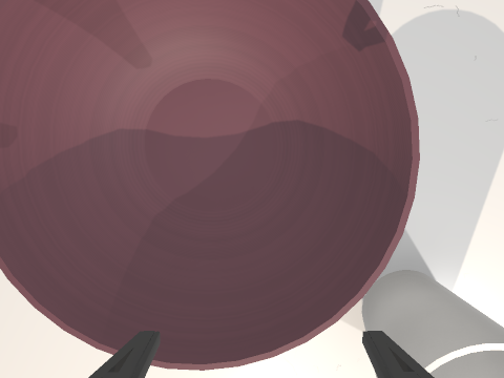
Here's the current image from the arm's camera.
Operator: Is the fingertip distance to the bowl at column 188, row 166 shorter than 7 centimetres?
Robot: No
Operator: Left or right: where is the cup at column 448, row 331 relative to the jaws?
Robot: Right
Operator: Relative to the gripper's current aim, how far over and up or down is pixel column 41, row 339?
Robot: Left 14.1 centimetres, down 7.0 centimetres
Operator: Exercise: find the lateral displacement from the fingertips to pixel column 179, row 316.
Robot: Left 4.2 centimetres
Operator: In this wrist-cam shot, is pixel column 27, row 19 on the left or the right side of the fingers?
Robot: Left
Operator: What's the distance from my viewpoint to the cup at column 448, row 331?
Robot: 17.4 centimetres
